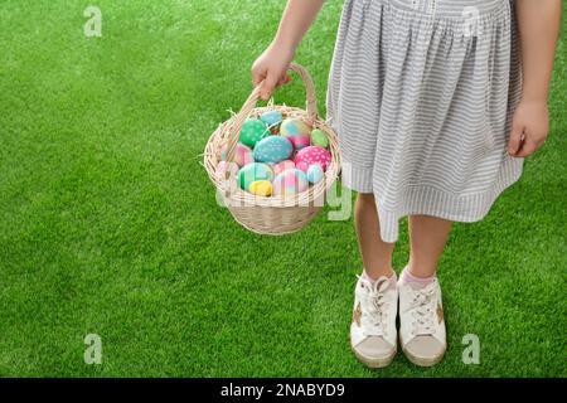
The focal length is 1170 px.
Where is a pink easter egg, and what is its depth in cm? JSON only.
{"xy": [313, 158], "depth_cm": 183.9}
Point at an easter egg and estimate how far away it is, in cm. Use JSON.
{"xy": [272, 149], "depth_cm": 186.3}
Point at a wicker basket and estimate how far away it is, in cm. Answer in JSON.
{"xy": [272, 205], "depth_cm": 174.2}
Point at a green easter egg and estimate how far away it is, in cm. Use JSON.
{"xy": [253, 174], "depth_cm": 181.3}
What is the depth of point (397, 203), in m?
1.621
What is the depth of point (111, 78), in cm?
236.1
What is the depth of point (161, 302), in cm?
194.3
